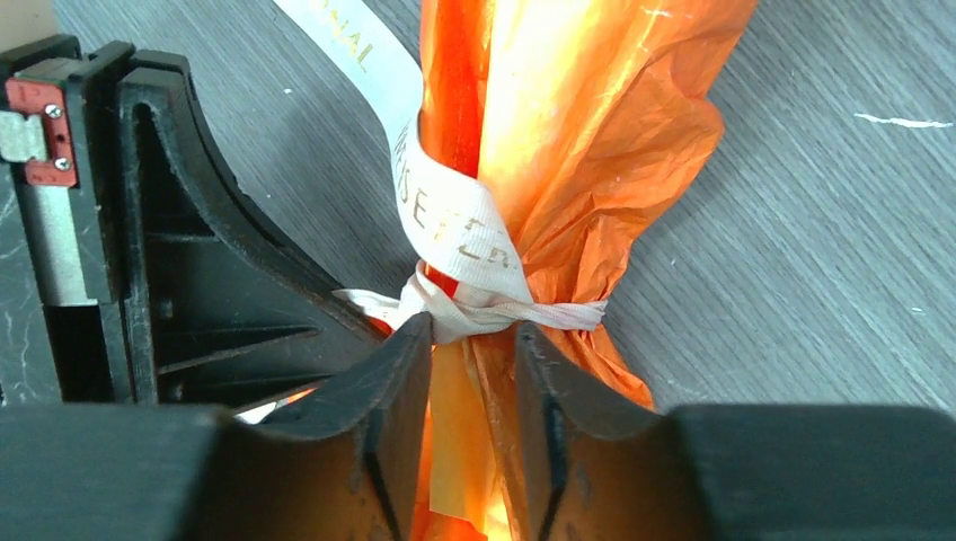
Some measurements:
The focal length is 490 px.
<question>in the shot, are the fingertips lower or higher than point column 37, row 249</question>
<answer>Lower.</answer>
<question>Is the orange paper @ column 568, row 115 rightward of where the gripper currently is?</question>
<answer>Yep.</answer>
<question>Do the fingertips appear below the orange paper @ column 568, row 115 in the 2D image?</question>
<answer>Yep.</answer>
